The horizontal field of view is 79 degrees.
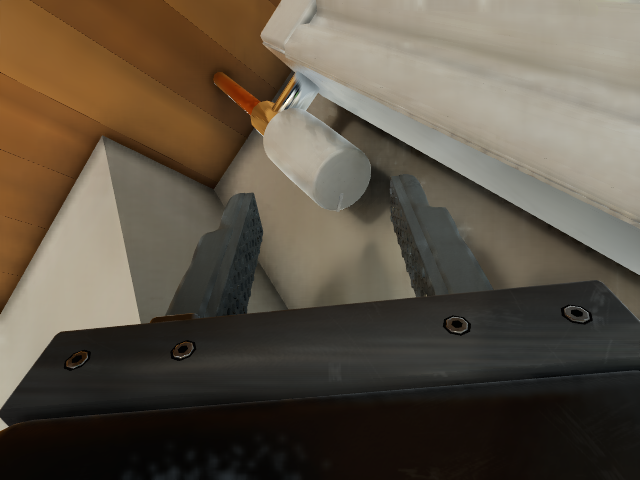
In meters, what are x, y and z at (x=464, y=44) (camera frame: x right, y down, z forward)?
(0.057, -0.078, 0.155)

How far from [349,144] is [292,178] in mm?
44

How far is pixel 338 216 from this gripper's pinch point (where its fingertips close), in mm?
149

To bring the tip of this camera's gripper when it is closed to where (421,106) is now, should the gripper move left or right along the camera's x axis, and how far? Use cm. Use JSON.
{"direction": "right", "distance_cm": 3.8}

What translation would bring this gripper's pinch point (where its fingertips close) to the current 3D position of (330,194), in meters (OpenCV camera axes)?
(0.004, -0.012, 0.066)

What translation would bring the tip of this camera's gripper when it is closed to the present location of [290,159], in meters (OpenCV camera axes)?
(-0.020, -0.035, 0.076)

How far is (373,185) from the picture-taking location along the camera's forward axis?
11.71 inches

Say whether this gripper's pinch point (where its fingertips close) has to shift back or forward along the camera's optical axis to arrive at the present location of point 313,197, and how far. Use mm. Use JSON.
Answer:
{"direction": "forward", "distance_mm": 63}

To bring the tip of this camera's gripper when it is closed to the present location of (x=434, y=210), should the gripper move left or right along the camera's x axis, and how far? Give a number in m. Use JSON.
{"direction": "right", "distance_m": 0.036}

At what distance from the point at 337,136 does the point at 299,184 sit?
36 mm

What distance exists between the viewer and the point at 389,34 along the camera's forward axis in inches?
7.48

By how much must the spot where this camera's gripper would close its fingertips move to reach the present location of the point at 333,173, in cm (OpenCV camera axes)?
(0.6, -2.3, 5.8)

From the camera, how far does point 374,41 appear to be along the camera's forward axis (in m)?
0.196

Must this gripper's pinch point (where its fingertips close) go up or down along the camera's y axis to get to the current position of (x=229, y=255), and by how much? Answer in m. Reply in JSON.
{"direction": "down", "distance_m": 0.019}

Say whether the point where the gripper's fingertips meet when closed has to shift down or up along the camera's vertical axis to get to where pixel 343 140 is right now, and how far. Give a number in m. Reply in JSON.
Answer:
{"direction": "up", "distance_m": 0.044}

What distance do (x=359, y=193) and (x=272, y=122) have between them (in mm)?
79

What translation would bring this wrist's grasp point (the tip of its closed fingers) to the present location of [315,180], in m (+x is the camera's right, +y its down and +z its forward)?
(-0.004, -0.019, 0.055)

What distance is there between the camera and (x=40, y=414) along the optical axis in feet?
0.217

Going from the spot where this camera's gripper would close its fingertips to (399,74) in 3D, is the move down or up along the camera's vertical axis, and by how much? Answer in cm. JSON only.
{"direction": "up", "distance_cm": 5.7}

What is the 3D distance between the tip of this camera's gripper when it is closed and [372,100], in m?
0.065
